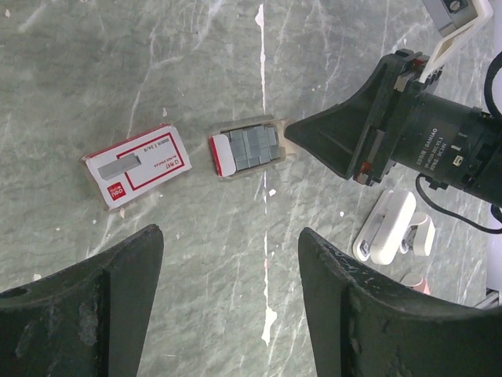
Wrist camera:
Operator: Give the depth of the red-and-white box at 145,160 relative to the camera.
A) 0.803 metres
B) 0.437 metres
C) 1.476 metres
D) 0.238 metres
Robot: D
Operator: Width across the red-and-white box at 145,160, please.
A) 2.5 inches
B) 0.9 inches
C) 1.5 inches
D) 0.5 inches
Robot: C
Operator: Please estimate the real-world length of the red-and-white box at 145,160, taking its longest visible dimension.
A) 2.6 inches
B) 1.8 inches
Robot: A
